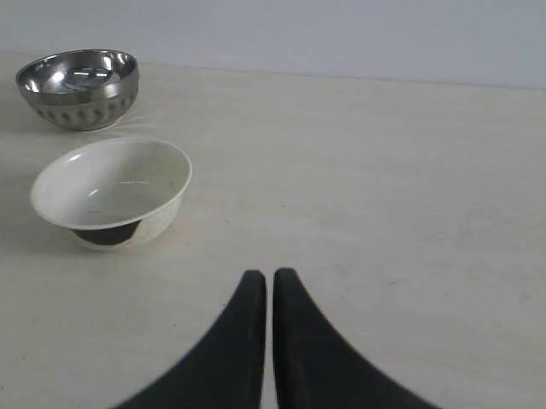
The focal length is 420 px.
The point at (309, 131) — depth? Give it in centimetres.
52.7 cm
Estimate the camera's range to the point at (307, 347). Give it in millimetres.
77 mm
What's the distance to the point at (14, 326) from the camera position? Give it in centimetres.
30.3 cm
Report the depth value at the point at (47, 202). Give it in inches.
13.9 in
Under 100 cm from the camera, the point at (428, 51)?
Yes
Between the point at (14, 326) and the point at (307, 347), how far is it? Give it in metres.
0.304 m
